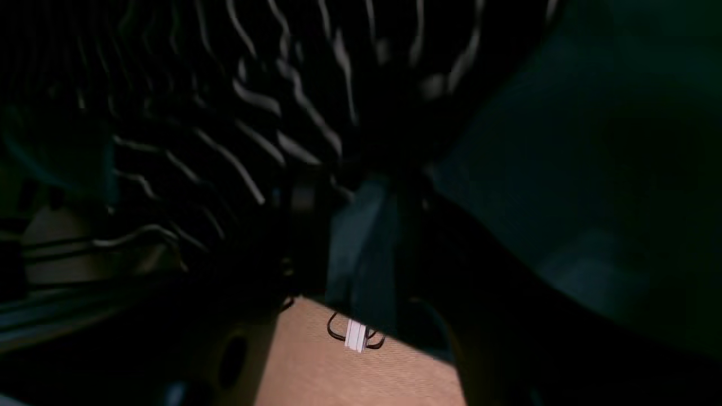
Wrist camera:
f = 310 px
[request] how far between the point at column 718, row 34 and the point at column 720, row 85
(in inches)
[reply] 0.7 in
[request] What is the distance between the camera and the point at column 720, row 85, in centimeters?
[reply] 10.2 cm
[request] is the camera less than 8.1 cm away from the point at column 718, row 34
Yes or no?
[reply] no
